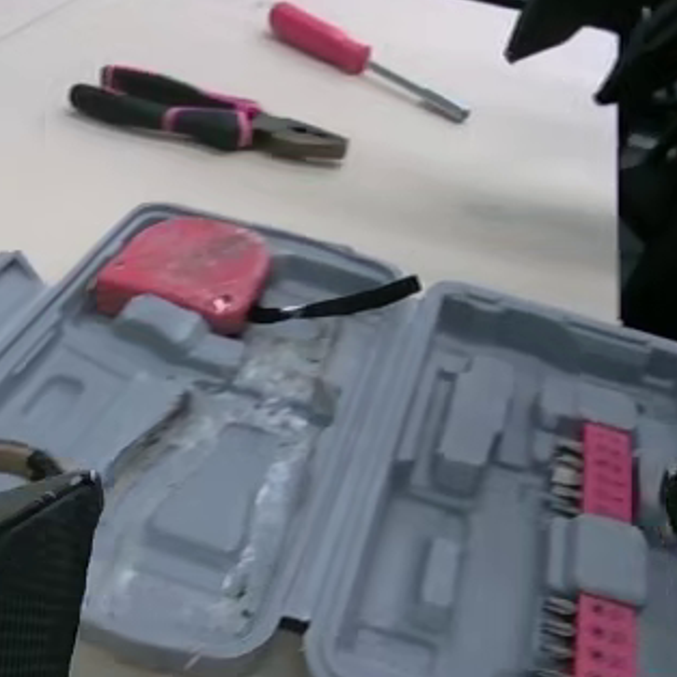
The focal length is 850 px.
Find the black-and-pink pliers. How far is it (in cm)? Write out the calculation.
Location: (132, 98)
Edges: (75, 85), (346, 149)
Size in the image = sqrt((346 - 75)**2 + (149 - 85)**2) = 278 px
Physical size ~ 15.3 cm
Depth = focal length * physical size / size in the image = 850 * 15.3 / 278 = 46.8 cm
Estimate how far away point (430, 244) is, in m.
0.417
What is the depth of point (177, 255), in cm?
33.5
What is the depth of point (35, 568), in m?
0.080
